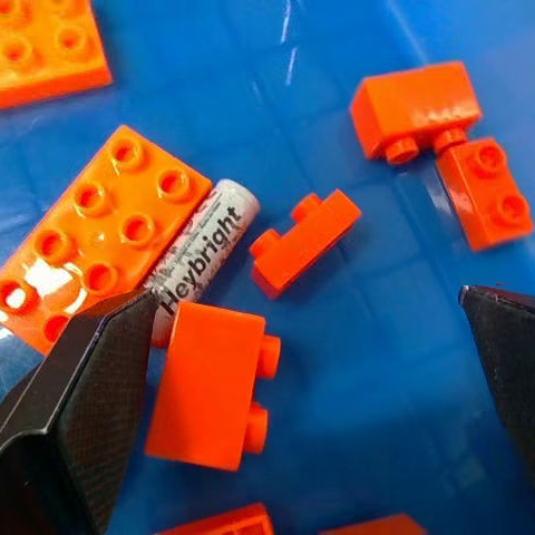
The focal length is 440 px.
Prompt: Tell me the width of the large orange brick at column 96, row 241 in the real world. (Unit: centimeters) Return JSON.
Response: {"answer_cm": 2.8}

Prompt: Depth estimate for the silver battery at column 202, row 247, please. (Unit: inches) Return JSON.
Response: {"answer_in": 4.2}

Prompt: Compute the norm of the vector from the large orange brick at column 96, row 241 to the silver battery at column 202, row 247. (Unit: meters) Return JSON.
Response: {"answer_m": 0.026}

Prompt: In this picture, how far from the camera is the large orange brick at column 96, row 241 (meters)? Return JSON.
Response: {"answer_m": 0.106}

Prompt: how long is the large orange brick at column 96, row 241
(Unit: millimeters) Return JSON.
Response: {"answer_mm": 57}

